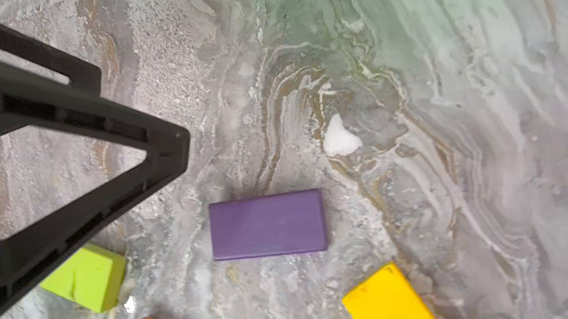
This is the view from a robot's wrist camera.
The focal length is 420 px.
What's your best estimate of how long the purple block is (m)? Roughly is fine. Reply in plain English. I'd say 0.06 meters.
